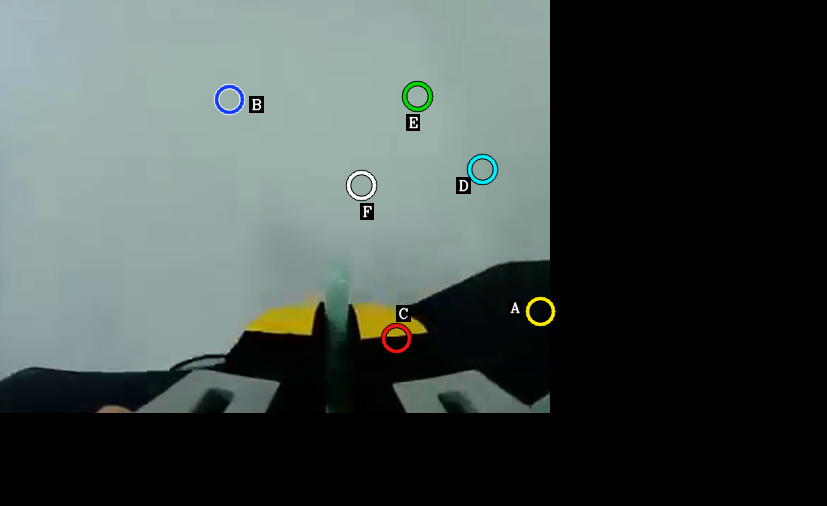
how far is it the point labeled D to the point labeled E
about 9.7 inches
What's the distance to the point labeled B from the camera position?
about 22.6 inches
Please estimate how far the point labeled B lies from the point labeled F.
about 12.6 inches
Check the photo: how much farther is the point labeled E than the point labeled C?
about 21.1 inches
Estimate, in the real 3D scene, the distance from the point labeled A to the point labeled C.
about 16.0 inches
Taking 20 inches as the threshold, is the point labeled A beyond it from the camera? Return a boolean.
false
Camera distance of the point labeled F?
about 22.9 inches
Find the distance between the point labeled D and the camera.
about 23.7 inches
